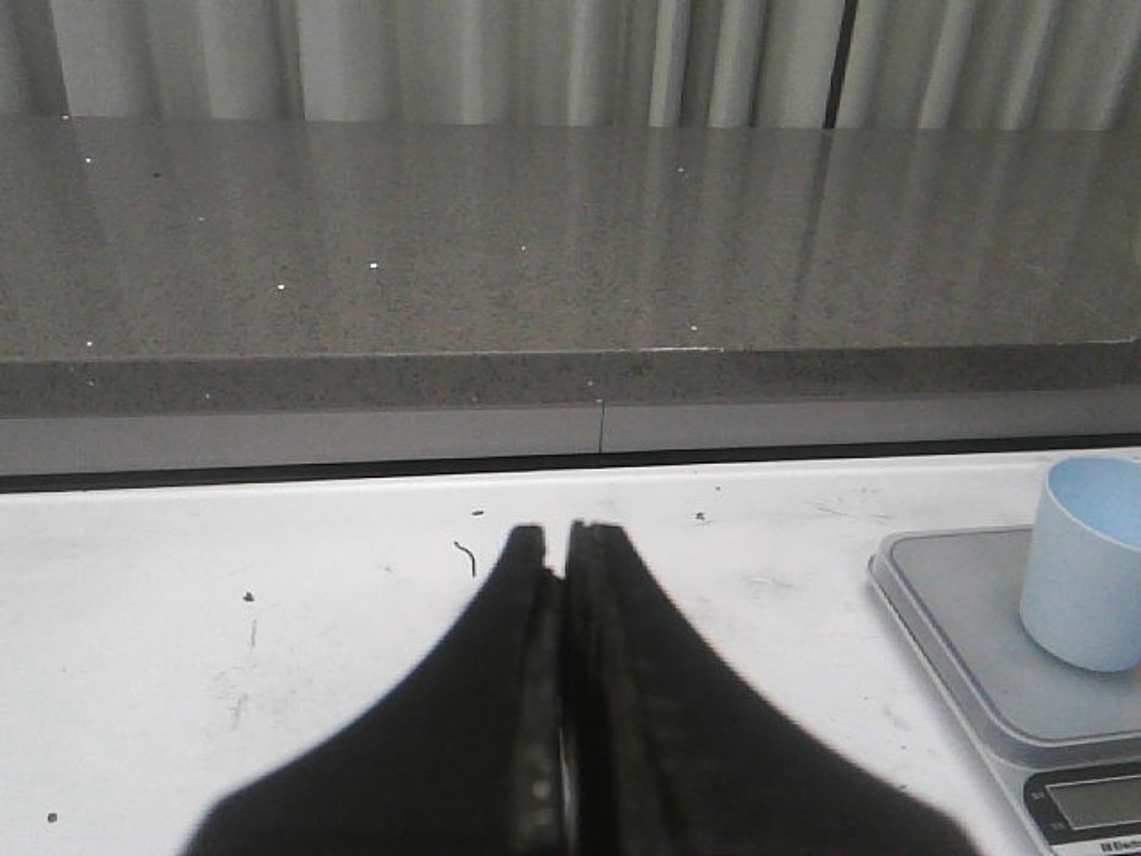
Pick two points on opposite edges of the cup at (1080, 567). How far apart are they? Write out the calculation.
Real span ≈ 9.9 cm
Edges: (1080, 457), (1080, 666)
Apparent span = 666 − 457 = 209 px
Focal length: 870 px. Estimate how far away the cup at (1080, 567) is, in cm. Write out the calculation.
Distance = focal length × real span / apparent span = 870 × 9.9 / 209 = 41.2 cm
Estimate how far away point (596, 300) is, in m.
0.649
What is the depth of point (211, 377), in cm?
55.4
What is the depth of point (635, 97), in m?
1.168
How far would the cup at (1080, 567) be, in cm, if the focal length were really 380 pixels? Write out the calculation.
Distance = focal length × real span / apparent span = 380 × 9.9 / 209 = 18.0 cm
